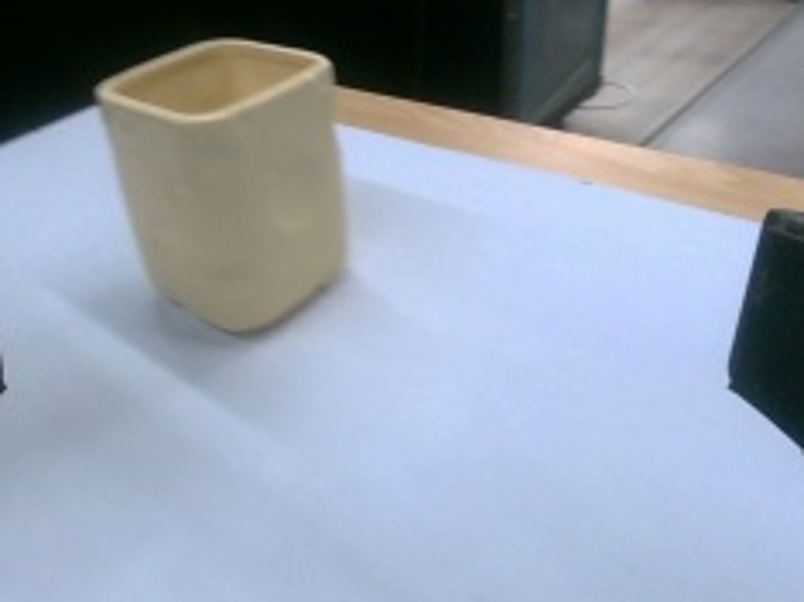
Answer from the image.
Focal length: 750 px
**how long the cup in real life
In inches, please.**
5.4in

**What's the depth to the cup (inches)?**
11.7in

**Not the length, the width: how wide is the cup (inches)?**
3.8in

